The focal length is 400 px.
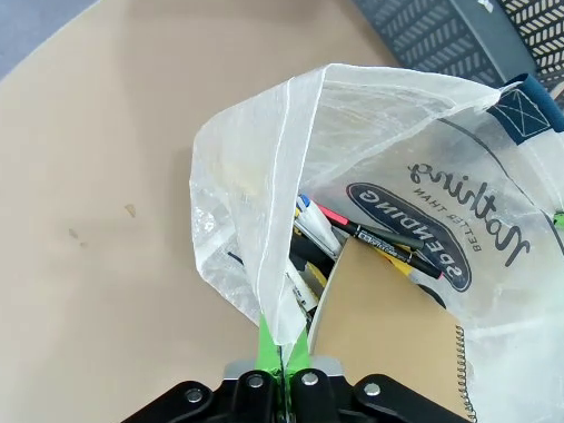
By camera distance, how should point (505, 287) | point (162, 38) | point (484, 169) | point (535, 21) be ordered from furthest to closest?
point (535, 21) > point (162, 38) > point (505, 287) > point (484, 169)

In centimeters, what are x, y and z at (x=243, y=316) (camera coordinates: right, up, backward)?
(-3.7, -9.8, -36.9)

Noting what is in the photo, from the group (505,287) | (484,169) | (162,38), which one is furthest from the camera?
(162,38)

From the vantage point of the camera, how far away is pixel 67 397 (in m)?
0.33

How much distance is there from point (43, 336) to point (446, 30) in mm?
453

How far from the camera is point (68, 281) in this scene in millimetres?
335

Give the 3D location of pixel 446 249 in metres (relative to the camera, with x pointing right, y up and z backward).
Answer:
(0.136, -0.031, -0.314)

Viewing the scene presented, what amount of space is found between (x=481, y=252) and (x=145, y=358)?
31.3cm

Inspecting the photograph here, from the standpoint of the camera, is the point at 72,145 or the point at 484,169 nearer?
the point at 484,169

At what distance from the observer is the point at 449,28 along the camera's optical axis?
28.2 centimetres

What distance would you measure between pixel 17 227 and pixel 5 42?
1.20m

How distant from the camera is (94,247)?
340mm

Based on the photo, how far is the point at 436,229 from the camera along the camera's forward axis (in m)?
0.30

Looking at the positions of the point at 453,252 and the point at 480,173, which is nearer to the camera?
the point at 480,173

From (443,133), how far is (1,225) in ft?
1.25

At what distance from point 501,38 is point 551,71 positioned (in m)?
0.08

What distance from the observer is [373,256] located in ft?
1.09

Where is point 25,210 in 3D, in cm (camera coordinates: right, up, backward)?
(-24.1, 0.2, -32.6)

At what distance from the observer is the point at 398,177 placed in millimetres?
273

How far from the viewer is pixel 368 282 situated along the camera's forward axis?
30.3 centimetres

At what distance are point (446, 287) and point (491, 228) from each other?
0.10 m

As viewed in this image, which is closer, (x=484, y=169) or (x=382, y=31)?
(x=484, y=169)

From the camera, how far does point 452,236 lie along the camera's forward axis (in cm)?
29.9
